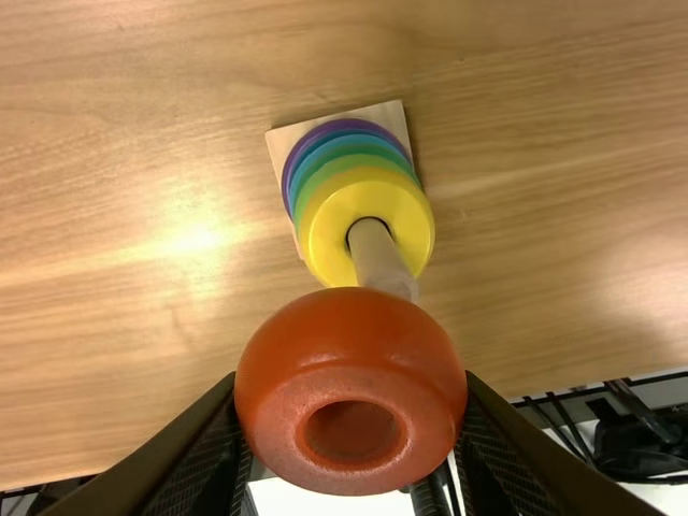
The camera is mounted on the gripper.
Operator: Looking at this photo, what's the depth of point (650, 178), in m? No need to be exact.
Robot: 0.29
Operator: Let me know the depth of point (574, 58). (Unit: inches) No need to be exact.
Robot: 10
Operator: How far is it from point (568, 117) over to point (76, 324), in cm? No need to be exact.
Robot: 37
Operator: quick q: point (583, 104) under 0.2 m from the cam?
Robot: Nope
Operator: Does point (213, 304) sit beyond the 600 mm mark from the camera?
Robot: Nope
